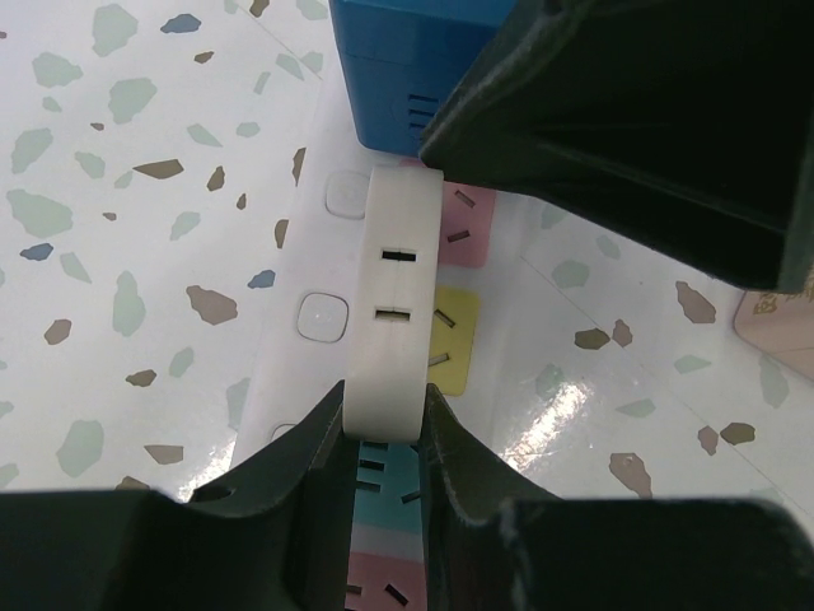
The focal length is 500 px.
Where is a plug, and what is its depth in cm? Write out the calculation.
Position in the image: (401, 299)
Endpoints: (379, 441), (409, 166)
Apparent size = sqrt((409 - 379)**2 + (441 - 166)**2) = 277 px
Real size ~ 6.0 cm
Distance = focal length * real size / apparent size = 500 * 6.0 / 277 = 10.8 cm
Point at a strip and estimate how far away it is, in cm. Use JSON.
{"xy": [455, 341], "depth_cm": 16.0}
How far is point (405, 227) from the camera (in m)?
0.105
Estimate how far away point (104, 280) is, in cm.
18.3
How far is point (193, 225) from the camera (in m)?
0.189
